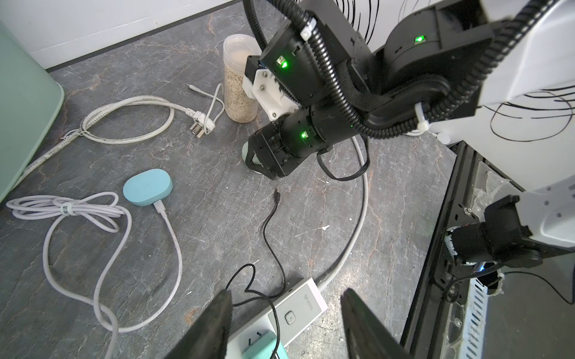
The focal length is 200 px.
From the fingertips, the distance to the teal adapter seen at (264, 345) comes to 190 millimeters.
The axial distance from the jaws to the blue case seen at (147, 186) is 188 millimeters.
Seen from the wrist camera, the blue case seen at (147, 186) is offset from the fingertips by 195 millimeters to the left.
